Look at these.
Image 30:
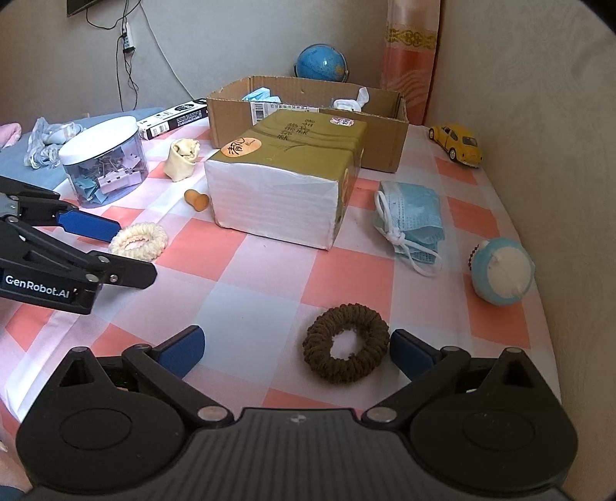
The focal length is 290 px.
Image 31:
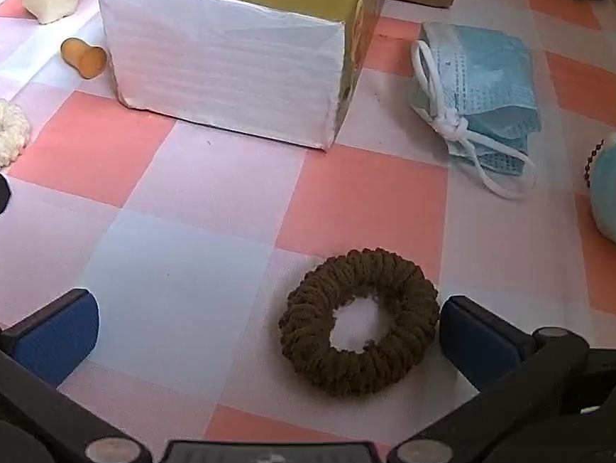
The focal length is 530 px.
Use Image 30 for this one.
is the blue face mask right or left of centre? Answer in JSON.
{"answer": "right"}

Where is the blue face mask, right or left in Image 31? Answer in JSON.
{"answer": "right"}

